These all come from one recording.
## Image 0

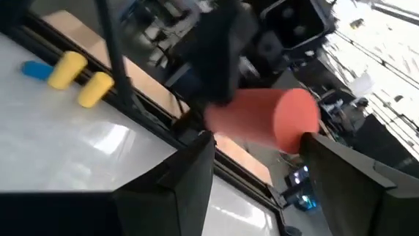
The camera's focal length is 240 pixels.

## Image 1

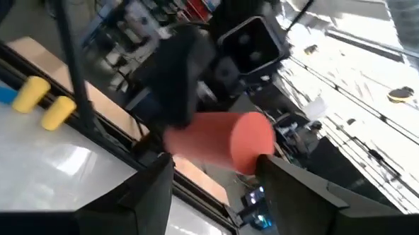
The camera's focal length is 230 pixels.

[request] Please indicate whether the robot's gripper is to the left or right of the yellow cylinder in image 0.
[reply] Right
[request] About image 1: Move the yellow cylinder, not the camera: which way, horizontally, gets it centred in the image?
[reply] Right
